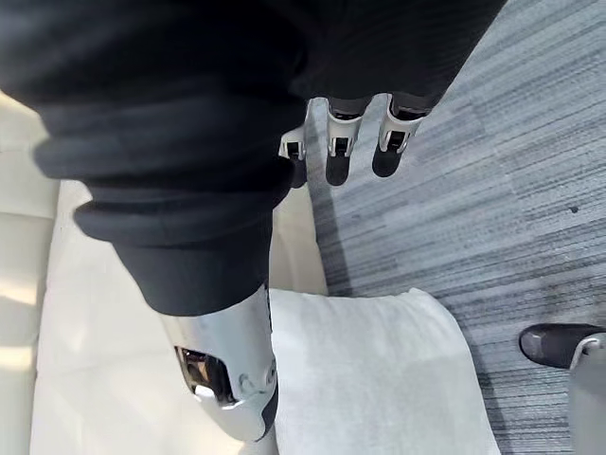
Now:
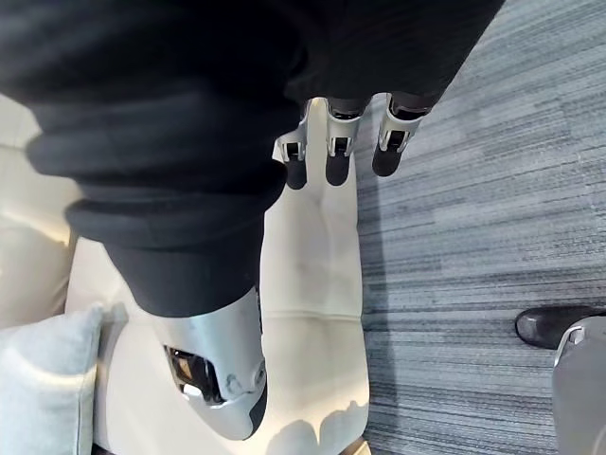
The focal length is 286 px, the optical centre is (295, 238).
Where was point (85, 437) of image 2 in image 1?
out of view
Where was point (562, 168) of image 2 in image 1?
[483, 162]
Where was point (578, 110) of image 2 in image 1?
[488, 111]
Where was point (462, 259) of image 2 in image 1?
[414, 255]
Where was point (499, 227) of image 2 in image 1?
[440, 221]
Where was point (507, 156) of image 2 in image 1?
[436, 159]
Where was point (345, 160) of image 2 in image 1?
on the gripper
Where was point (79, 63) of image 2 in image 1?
on the gripper
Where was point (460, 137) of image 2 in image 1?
hidden
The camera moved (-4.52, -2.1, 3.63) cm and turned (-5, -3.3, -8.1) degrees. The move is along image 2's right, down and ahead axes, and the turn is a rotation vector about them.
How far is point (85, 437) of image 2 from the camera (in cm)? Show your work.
Match in image 1: out of view, so can't triangulate
Depth ≈ 46.6 cm
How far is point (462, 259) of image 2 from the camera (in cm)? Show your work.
Match in image 1: (414, 255)
Lens distortion: small
With the camera's turn undone = (414, 255) rotated by (5, 3.3, 8.1) degrees = (431, 248)
Shift in x = 431 - 462 = -31 px
Pixels from centre = 431 - 295 = 136 px
Depth = (focal length · move right - pixels from centre · move ahead) / shift = (286 · (-4.52) - 136 · 3.63) / (-31) = (-1292.72 - 493.68) / (-31) = -1786.4 / (-31) = 57.6 cm
